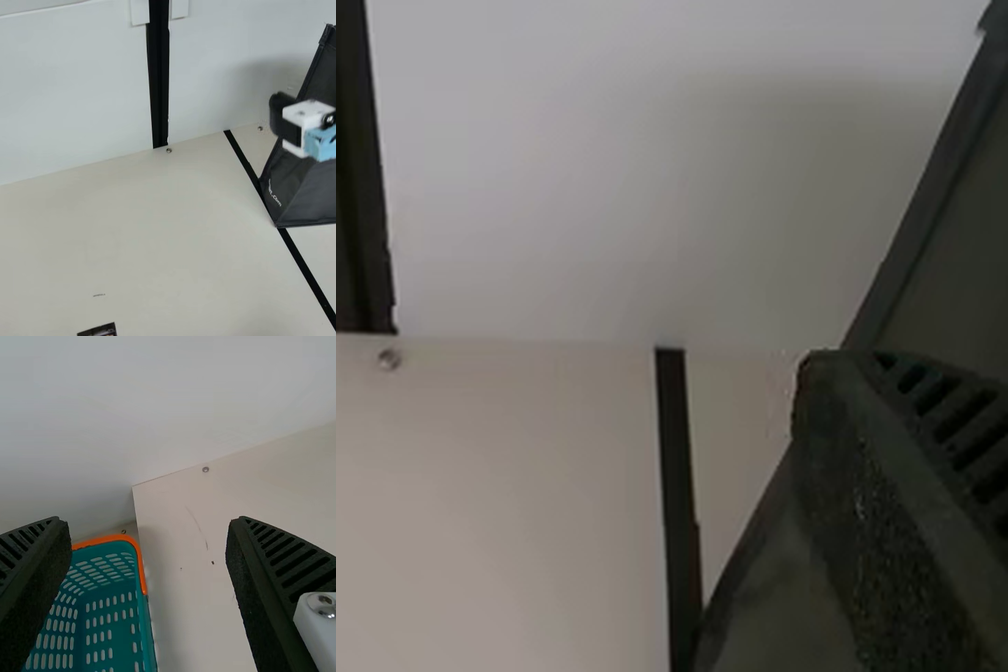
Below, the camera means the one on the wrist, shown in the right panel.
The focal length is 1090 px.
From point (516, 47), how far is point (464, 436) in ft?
0.769

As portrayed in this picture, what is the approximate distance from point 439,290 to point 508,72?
0.166 m

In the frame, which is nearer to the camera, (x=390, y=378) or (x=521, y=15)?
(x=521, y=15)

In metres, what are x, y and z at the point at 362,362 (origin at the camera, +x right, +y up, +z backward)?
(-0.185, -0.016, -0.627)

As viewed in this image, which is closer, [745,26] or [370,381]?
[745,26]

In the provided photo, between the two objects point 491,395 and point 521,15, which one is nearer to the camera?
point 521,15

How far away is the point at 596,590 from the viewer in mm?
569

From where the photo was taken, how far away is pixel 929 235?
11.82 inches

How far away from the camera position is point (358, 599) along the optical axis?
0.545 m

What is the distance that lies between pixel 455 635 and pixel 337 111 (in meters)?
0.267

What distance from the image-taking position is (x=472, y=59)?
479 mm

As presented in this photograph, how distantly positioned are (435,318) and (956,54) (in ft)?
1.041

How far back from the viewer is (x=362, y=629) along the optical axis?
53.5 cm

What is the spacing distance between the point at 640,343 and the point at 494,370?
0.295 feet

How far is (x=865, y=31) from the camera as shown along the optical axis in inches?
19.01

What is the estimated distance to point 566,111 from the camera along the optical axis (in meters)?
0.507

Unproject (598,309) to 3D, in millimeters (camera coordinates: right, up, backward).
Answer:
(-44, 15, -631)

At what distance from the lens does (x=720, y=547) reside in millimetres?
594

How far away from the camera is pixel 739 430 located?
2.100 feet

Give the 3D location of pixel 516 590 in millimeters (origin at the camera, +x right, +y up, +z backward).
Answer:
(-82, -132, -562)

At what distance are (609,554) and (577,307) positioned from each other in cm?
14.3
